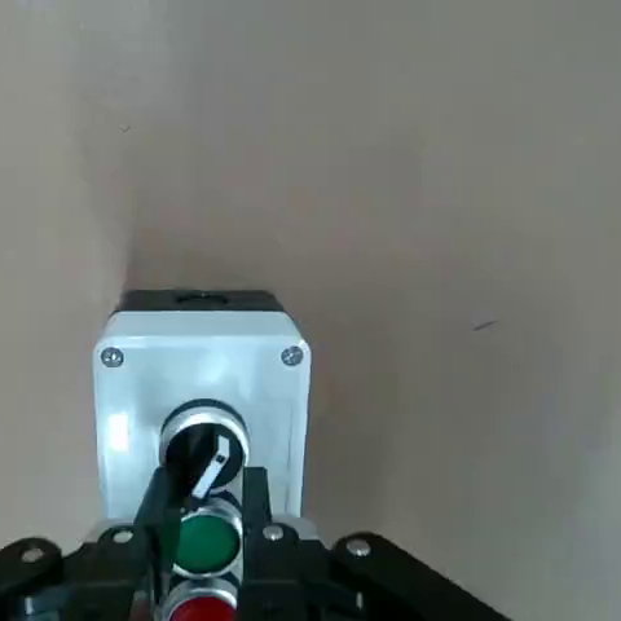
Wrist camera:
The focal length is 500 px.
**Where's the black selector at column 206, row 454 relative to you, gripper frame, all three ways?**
Left by 3 mm, up by 12 mm, back by 3 mm.

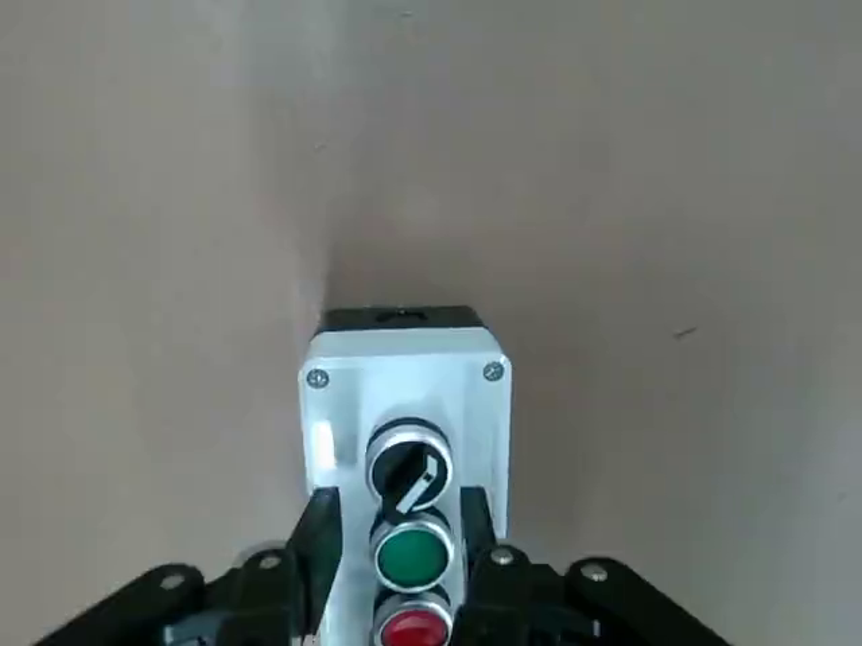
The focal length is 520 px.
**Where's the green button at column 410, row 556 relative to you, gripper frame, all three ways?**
Right by 1 mm, down by 25 mm, forward by 16 mm.

